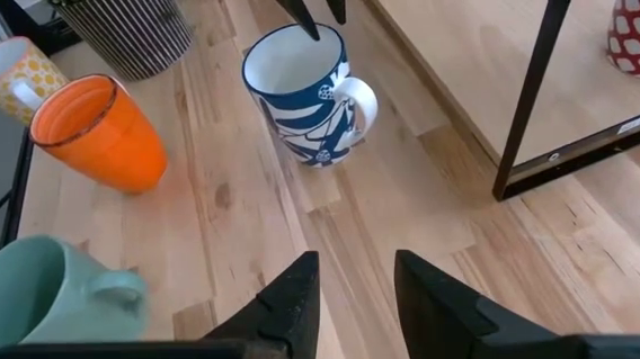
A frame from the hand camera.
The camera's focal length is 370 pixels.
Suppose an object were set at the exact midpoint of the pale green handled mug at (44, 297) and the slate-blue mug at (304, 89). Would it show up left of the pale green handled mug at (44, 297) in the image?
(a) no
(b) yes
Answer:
a
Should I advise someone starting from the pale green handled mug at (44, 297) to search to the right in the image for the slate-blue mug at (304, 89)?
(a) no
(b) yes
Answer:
b
